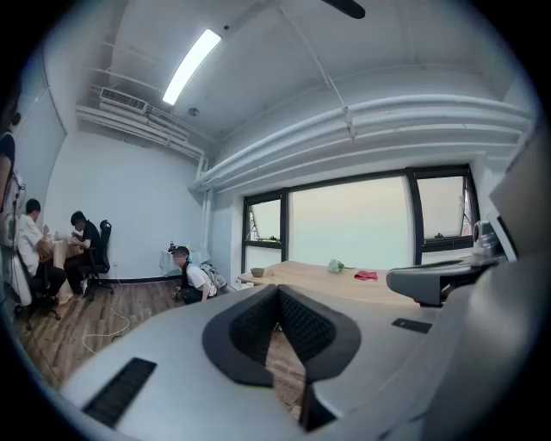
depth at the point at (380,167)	1.1 metres.
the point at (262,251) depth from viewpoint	2.2 metres.
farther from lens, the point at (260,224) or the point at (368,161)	The point at (260,224).
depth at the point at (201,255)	1.9 metres.
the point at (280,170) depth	1.7 metres.
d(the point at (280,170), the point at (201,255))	1.8 metres.
